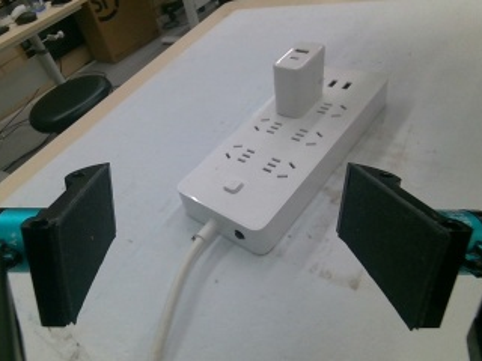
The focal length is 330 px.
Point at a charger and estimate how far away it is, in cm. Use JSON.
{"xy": [298, 78], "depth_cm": 26.8}
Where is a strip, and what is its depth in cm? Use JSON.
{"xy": [289, 161], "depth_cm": 25.7}
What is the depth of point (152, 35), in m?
2.698
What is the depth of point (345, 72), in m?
0.325
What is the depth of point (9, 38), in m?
1.212
